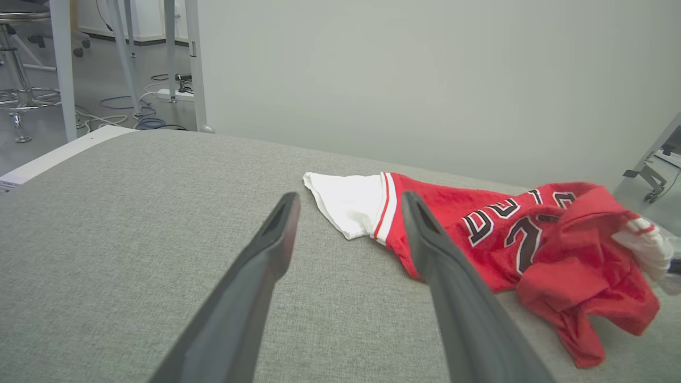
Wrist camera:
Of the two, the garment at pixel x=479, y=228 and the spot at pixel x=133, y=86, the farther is the spot at pixel x=133, y=86.
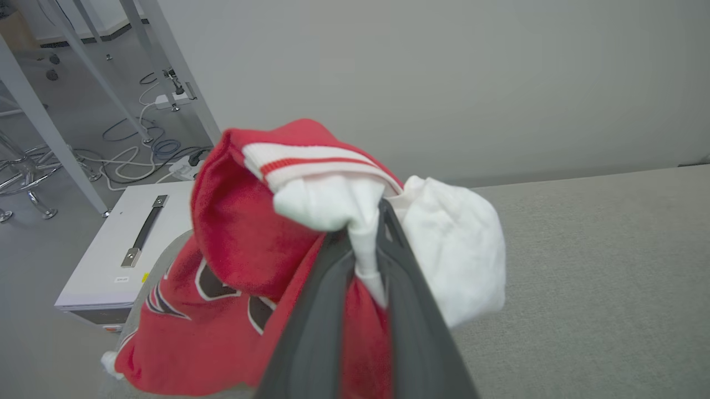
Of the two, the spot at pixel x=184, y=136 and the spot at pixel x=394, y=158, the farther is the spot at pixel x=184, y=136.
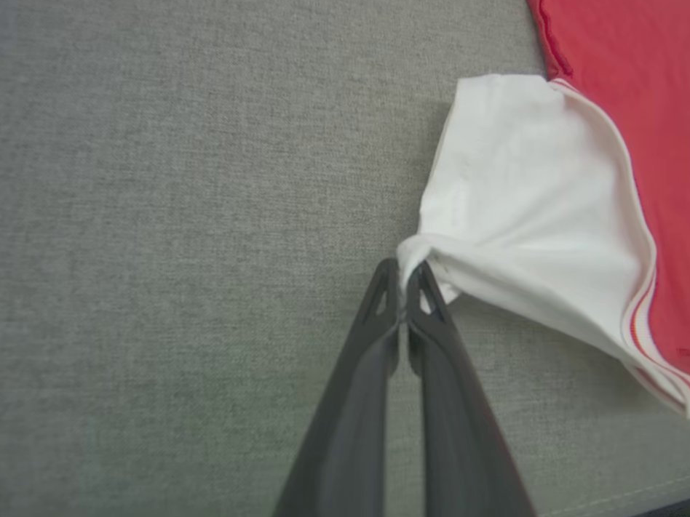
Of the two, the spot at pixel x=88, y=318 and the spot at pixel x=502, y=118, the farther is the spot at pixel x=502, y=118.
